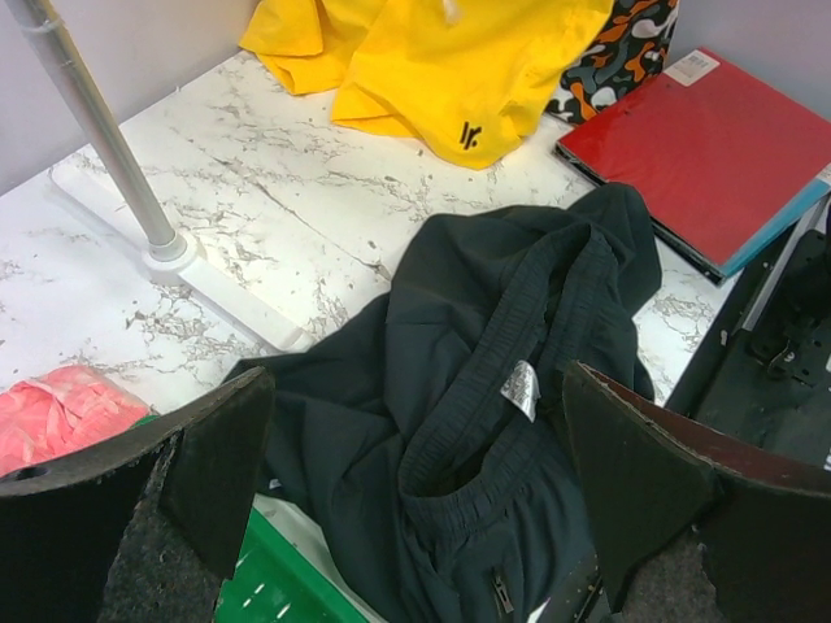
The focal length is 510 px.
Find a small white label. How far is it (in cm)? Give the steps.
Position in the image: (521, 388)
Opposite edges: (514, 404), (537, 379)
Span in pixels = √((537 − 514)² + (404 − 379)²) = 34 px
True span ≈ 3.1 cm
Distance = focal length × true span ÷ span in pixels = 510 × 3.1 ÷ 34 = 46.5 cm
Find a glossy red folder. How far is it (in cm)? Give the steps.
Position in the image: (725, 158)
Opposite edges: (636, 90), (795, 220)
Span in pixels = √((795 − 636)² + (220 − 90)²) = 205 px
True span ≈ 25.2 cm
Distance = focal length × true span ÷ span in pixels = 510 × 25.2 ÷ 205 = 62.7 cm
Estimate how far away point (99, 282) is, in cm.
52.2
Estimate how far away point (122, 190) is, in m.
0.432
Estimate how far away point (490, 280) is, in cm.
48.5
